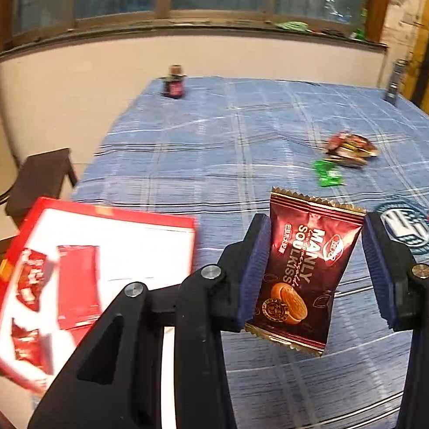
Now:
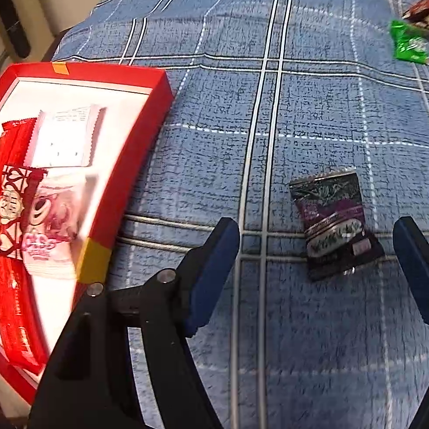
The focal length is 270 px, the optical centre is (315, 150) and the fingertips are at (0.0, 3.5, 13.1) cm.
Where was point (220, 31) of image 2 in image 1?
[208, 187]
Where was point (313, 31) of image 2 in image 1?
[267, 180]
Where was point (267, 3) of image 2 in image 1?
[232, 164]
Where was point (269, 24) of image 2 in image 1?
[237, 178]
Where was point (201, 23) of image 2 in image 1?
[193, 181]
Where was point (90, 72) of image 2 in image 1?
[133, 217]
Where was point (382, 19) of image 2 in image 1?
[308, 160]
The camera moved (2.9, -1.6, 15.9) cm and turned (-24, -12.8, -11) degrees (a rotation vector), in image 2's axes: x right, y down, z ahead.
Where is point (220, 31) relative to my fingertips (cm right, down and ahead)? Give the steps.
Same point in image 1: (208, 187)
Lens distortion: large, but it mostly cancels out here
Corrected for the turn = (208, 187) rotated by (24, 12.8, 11) degrees = (276, 58)
Shift in x = 276 - 220 = 56 px
Pixels from centre = 276 - 315 = -39 px
Depth = (focal length × move right - pixels from centre × move ahead) / shift = (270 × 2.9 - (-39) × 15.9) / 56 = (783 - (-620.1)) / 56 = 1403.1 / 56 = 25.1 cm
Right of the camera ≈ -9.9 cm
Down from the camera ≈ -12.4 cm
Offset = (right, down, depth) - fingertips = (-9.9, -12.4, 25.1) - (0.0, 3.5, 13.1) = (-9.9, -15.9, 12.0) cm
Between the fingers? no
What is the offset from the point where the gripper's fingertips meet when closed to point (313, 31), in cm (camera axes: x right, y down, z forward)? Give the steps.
Same point in image 1: (267, 180)
Lens distortion: too large to triangulate
Depth by eye ≈ 26.1 cm
Right of the camera ≈ -0.2 cm
Down from the camera ≈ -12.3 cm
Offset = (right, down, depth) - fingertips = (-0.2, -12.3, 26.1) - (0.0, 3.5, 13.1) = (-0.2, -15.8, 13.0) cm
Between the fingers? no
